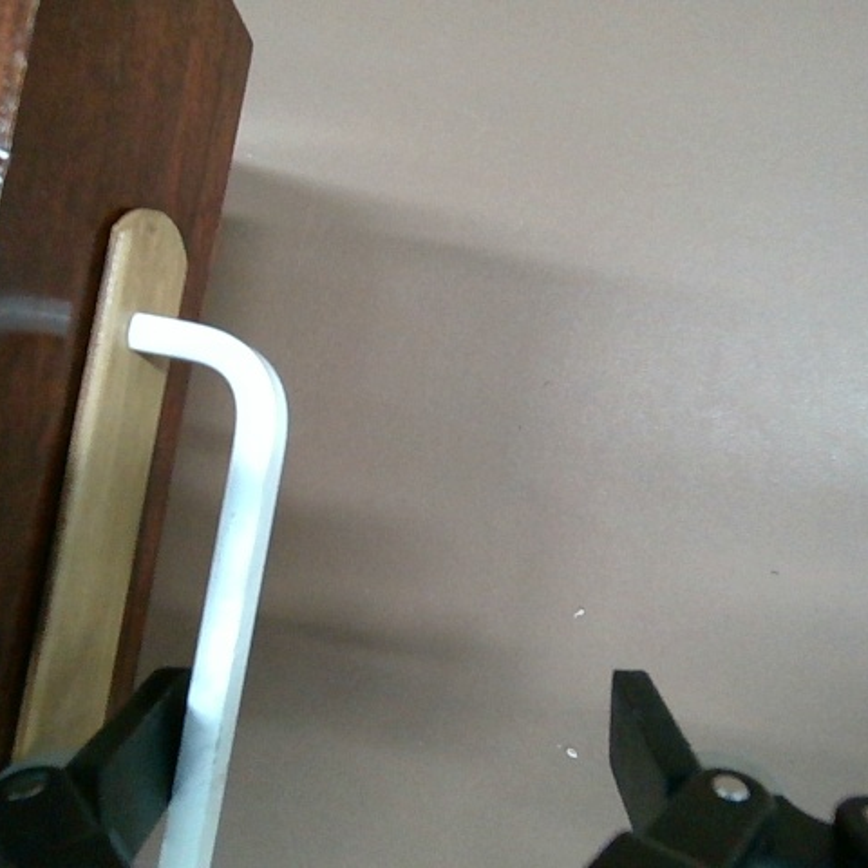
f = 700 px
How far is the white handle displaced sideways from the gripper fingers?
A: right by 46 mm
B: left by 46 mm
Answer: B
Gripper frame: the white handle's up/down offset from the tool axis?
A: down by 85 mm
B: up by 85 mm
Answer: B
